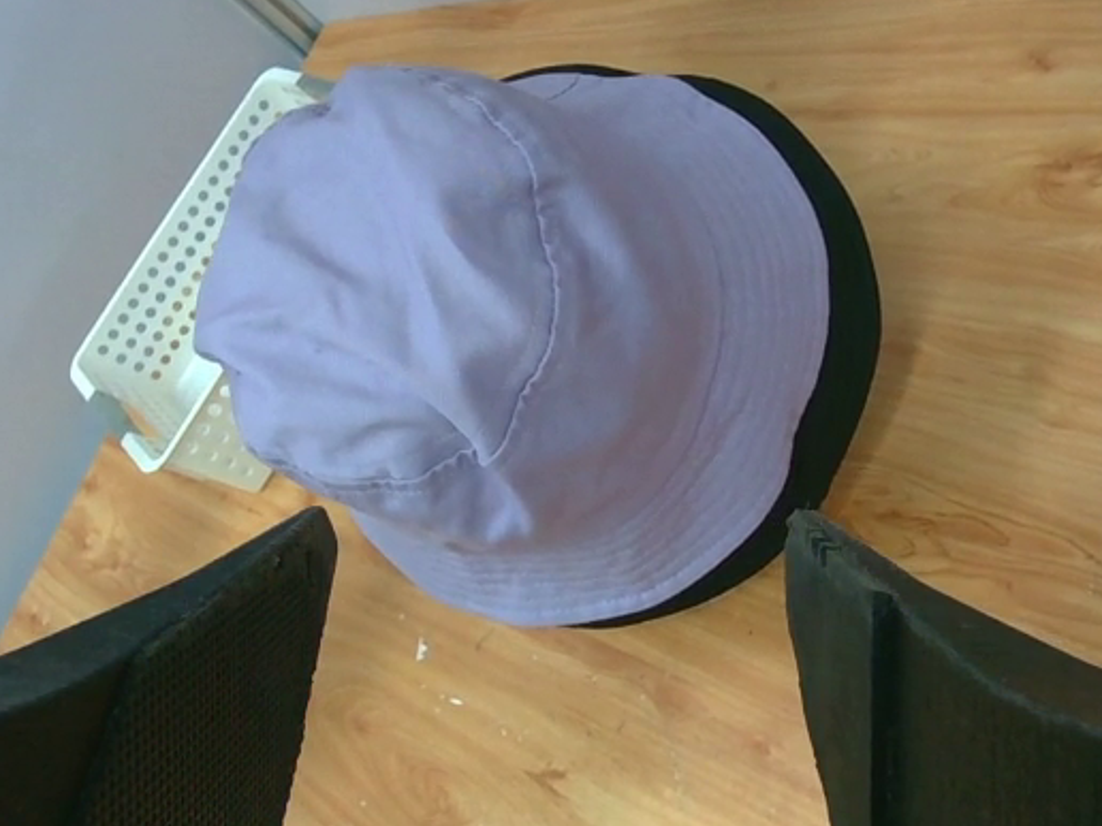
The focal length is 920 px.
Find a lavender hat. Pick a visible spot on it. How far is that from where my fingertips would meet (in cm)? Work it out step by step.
Where the fingertips would meet: pixel (560, 535), depth ~ 14.9 cm
Lavender hat: pixel (541, 291), depth ~ 25.9 cm
Ahead = object depth - fingertip depth = 25.9 - 14.9 = 11.0 cm
Right of the fingertips ~ -1.0 cm
Down from the fingertips ~ -5.4 cm
Total distance = sqrt(ahead**2 + right**2 + down**2) = sqrt(11.0**2 + (-1.0)**2 + (-5.4)**2) = 12.3 cm
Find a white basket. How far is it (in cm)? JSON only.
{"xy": [137, 366], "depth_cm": 74.7}
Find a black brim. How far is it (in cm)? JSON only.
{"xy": [855, 308], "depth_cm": 35.0}
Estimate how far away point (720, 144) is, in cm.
34.5
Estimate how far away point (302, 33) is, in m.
0.912
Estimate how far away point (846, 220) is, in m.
0.348
